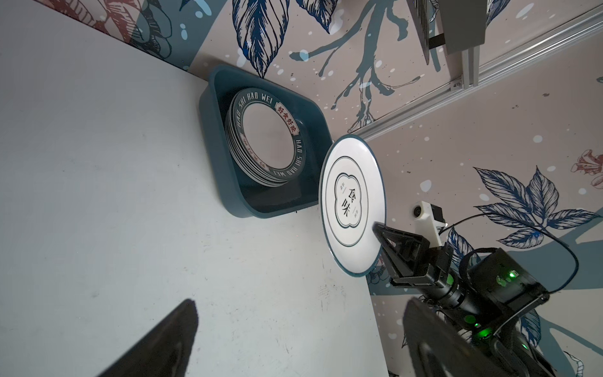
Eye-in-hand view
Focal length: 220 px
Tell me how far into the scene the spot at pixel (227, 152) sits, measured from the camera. 30.9 cm.
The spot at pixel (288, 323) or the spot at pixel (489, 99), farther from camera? That would be the spot at pixel (489, 99).
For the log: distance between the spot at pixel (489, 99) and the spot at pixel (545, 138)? That's roughly 14.7 cm.
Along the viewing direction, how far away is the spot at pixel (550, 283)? I'd say 48.1 cm.
